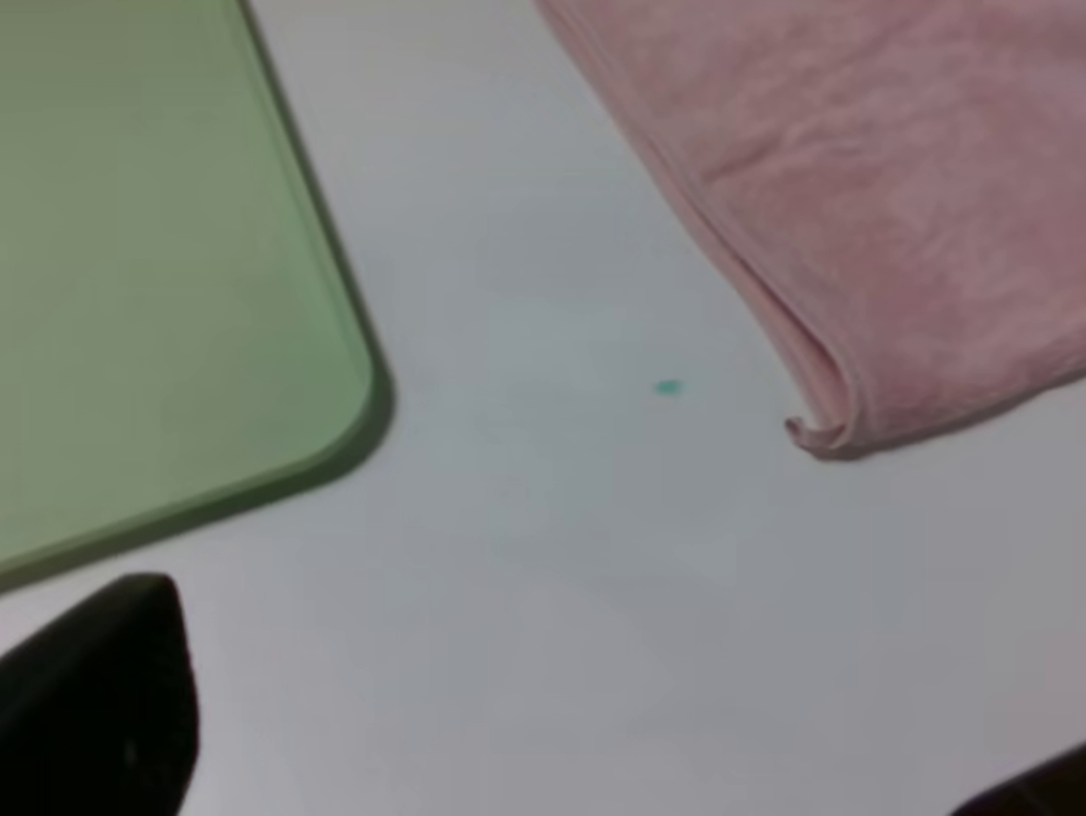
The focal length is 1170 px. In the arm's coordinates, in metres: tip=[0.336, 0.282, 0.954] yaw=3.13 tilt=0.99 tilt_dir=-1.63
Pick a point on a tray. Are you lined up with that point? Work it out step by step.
Tray: at (147, 217)
Going straight down, the gripper lands: below the image
Gap right in the image ≈ -0.163 m
Gap up in the image ≈ 0.244 m
Image right, in the arm's axes = (cos(yaw), sin(yaw)) = (cos(3.13), sin(3.13)) = (-1.000, 0.012)
Image up, in the arm's axes = (-sin(yaw), cos(yaw)) = (-0.012, -1.000)
Move = gap right · image right + gap up · image up = -0.163 · (-1.000, 0.012) + 0.244 · (-0.012, -1.000) = (0.160, -0.246) m
New position = tip + move = (0.336, 0.282) + (0.160, -0.246) = (0.496, 0.036) m
Distance to move = √(0.160² + (-0.246)²) = 0.293 m
Lined up (within 0.02 m)? 0.293 ≥ 0.02, so no
